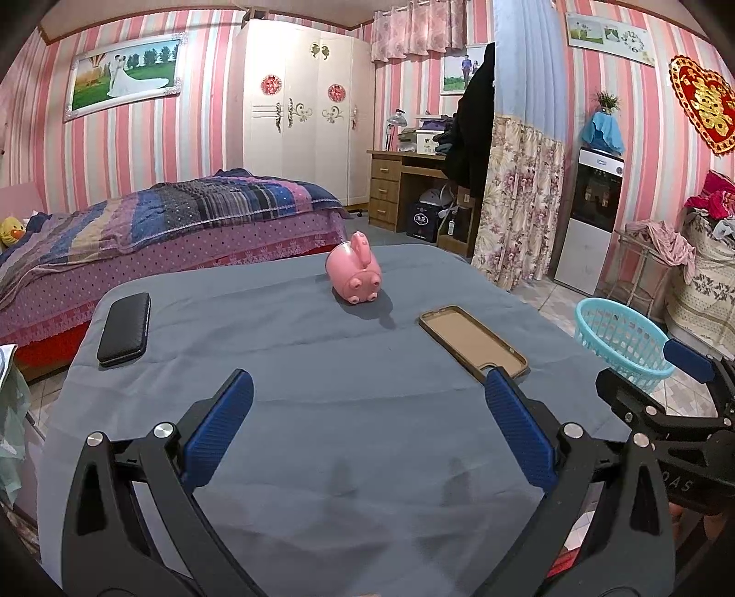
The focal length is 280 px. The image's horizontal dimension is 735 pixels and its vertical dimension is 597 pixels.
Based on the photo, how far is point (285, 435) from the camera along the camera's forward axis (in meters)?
0.216

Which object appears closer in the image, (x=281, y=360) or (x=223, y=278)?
(x=281, y=360)

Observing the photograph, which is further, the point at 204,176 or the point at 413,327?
the point at 204,176

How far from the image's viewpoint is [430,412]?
0.246 meters

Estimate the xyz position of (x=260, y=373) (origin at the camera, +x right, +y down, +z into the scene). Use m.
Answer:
(-0.113, 0.086, 0.278)

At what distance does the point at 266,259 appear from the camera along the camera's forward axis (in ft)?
4.041

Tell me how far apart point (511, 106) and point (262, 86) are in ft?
7.123

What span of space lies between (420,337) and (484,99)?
5.781 ft

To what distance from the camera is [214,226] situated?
1012 millimetres

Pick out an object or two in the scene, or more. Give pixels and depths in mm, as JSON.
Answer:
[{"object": "table", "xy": [322, 368], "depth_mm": 294}]

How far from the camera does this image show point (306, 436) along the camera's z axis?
0.218 metres

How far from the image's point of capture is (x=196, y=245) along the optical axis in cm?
98.6

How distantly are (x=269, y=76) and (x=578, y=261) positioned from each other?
9.837 feet

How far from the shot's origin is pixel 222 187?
1256mm

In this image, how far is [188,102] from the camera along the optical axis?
6.436 feet

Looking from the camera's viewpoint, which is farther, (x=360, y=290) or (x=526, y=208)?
(x=526, y=208)

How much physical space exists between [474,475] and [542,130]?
160.1cm

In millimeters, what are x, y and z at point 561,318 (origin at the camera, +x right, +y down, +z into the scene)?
(1096, 147, 1326)
